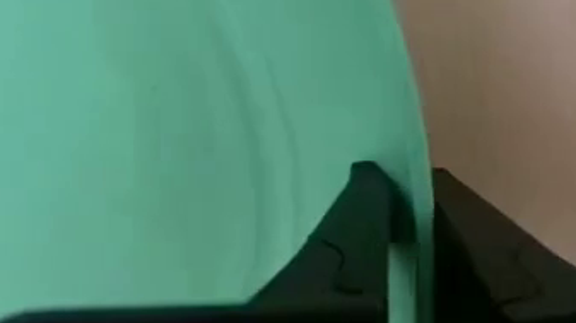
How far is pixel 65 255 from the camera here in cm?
14.7

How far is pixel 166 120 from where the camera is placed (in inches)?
5.23

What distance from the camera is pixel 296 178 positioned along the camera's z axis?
0.126m

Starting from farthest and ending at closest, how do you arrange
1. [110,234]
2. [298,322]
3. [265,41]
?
[110,234] → [265,41] → [298,322]

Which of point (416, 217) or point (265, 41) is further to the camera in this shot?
point (265, 41)

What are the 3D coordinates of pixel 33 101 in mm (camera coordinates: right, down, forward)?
(-60, -14, 138)

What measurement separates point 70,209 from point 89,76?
34 millimetres

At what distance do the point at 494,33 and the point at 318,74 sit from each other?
38mm

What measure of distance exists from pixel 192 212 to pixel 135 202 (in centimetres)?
1.4

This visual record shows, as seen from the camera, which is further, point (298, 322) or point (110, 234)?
point (110, 234)

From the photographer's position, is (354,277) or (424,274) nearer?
(354,277)

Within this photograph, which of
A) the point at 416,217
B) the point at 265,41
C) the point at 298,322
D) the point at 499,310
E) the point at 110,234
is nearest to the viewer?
the point at 298,322

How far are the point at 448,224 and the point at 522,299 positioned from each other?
2.1cm

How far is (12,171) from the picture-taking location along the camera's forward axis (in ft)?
0.473

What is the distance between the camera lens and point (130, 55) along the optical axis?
131 millimetres

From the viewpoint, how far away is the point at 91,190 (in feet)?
0.464

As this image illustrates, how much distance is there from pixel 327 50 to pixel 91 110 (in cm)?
5.9

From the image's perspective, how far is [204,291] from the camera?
14.0 centimetres

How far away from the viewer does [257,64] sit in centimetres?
12.4

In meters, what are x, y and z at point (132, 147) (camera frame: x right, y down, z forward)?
(-0.036, -0.004, 0.137)

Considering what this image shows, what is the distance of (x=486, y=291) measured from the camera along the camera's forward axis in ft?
0.210

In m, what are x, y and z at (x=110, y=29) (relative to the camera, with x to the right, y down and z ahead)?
(-0.040, -0.030, 0.130)

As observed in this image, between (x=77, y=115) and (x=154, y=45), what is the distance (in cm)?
2.6
